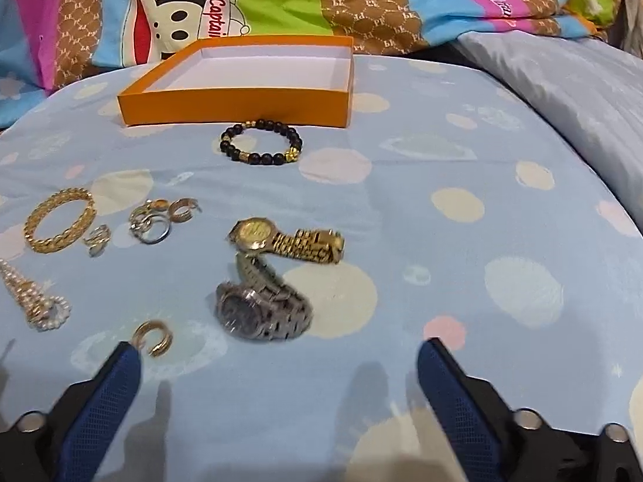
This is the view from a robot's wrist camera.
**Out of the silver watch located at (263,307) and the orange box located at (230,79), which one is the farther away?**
orange box

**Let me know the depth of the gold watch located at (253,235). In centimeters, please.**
19

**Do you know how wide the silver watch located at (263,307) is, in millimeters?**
34

